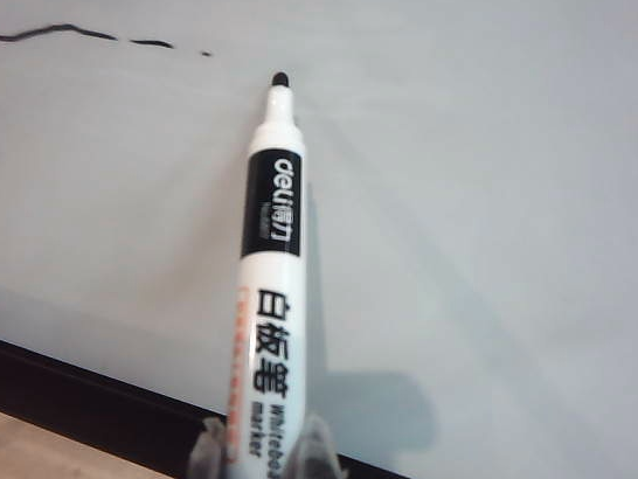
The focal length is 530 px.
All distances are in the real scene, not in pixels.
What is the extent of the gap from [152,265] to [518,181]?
0.492 ft

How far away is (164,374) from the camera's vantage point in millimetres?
272

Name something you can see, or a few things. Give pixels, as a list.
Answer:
- pen (271, 294)

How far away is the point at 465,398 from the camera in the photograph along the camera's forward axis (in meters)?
0.206

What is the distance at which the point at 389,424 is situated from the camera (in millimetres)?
232

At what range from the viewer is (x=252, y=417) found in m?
0.087

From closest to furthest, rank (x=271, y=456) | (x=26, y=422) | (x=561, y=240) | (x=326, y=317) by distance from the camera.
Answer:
(x=271, y=456), (x=561, y=240), (x=326, y=317), (x=26, y=422)

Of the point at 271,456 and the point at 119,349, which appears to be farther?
the point at 119,349

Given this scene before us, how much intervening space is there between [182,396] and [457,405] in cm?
14.3

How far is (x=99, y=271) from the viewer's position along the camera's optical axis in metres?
0.240

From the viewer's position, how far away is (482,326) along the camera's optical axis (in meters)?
0.182

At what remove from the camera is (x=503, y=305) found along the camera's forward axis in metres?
0.174

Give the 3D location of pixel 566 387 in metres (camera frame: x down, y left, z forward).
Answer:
(0.051, -0.085, 0.185)

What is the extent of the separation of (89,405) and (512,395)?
217 millimetres

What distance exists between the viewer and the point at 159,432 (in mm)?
277

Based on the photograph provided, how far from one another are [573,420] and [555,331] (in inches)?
1.70

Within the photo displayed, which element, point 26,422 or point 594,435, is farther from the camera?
point 26,422

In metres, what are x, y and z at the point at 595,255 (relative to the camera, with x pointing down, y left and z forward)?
(0.004, -0.078, 0.153)
